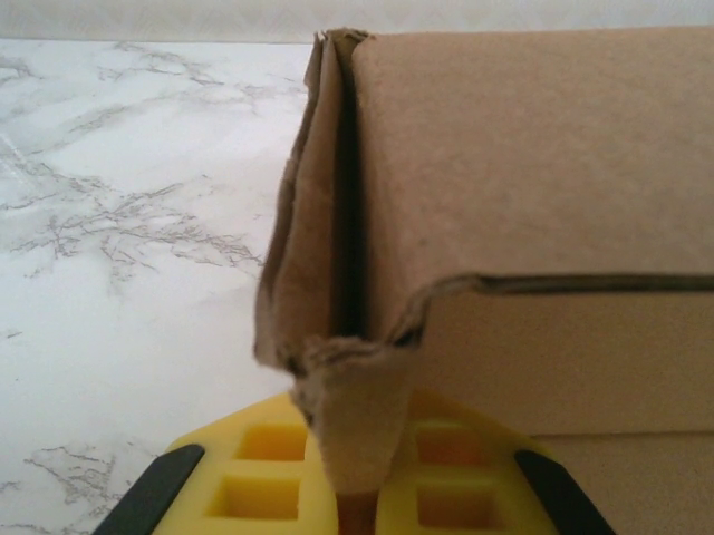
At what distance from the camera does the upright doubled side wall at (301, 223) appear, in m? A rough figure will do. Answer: Approx. 0.05 m
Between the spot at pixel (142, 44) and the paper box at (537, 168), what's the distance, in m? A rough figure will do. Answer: Approx. 0.43 m
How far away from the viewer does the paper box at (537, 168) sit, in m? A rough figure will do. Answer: Approx. 0.05 m
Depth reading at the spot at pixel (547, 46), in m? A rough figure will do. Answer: Approx. 0.07 m
